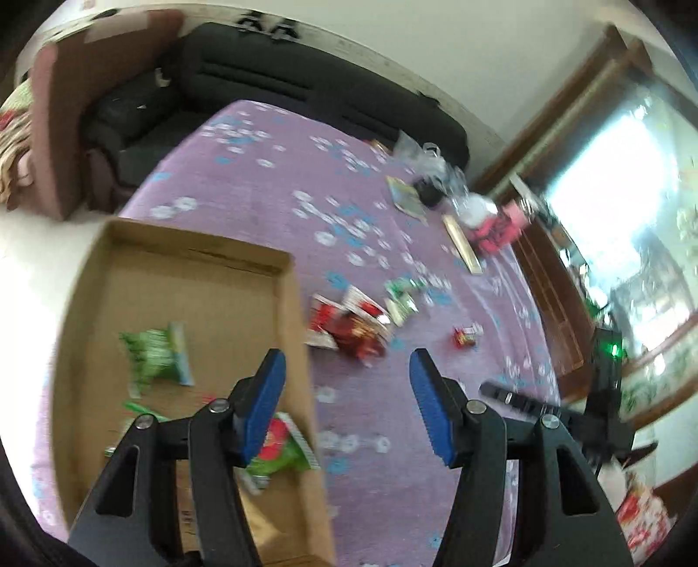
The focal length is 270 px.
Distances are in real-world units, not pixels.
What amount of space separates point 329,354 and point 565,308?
115.0 centimetres

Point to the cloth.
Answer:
[271, 183]

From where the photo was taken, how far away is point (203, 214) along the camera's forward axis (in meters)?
0.273

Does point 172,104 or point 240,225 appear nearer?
point 240,225

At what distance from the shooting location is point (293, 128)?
49.4 cm

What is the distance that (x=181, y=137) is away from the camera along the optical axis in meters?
0.814

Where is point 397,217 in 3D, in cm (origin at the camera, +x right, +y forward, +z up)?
(9.5, 48.0, 13.0)

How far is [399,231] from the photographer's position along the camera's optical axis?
0.453 m

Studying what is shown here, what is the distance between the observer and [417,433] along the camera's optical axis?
0.262 metres

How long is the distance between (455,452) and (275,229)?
0.308m

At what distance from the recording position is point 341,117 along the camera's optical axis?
3.837ft

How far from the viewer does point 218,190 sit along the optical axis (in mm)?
302

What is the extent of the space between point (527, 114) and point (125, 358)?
2.303 metres

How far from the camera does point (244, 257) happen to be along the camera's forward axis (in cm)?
25.1

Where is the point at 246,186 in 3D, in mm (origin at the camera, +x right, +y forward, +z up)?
(-137, 333, 139)

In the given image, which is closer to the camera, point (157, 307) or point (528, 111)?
point (157, 307)

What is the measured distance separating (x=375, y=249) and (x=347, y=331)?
0.557 feet

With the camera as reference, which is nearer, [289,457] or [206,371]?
[289,457]
